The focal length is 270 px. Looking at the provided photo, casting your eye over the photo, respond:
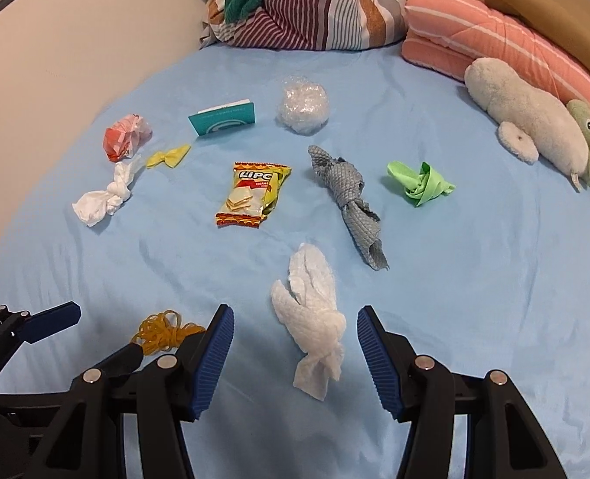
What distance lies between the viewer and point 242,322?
219 mm

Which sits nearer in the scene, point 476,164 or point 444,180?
point 444,180

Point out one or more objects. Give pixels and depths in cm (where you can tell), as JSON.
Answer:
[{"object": "brown bag", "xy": [565, 22]}, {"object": "crumpled white tissue", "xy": [313, 313], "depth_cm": 18.8}, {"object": "grey cloth", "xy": [350, 199], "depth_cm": 25.0}, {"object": "beige wall", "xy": [57, 53]}, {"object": "red wrapper", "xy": [123, 137], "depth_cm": 34.4}, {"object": "clear plastic ball", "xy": [301, 105]}]

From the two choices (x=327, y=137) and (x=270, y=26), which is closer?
(x=327, y=137)

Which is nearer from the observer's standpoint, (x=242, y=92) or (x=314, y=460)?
(x=314, y=460)

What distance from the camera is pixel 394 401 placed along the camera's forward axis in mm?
69

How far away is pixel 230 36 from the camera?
573mm

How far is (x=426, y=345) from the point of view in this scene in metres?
0.190

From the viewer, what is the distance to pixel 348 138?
1.083ft

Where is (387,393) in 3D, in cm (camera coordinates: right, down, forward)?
(3.2, 5.2, 7.7)

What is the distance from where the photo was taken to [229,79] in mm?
475

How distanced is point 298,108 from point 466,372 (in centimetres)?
34.6

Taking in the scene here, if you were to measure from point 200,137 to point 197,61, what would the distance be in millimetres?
425

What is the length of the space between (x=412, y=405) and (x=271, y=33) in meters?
0.715

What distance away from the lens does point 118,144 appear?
13.49 inches

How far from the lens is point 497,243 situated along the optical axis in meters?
0.229

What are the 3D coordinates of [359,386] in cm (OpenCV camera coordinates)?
(5.0, 11.4, 18.1)

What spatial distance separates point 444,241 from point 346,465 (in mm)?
223
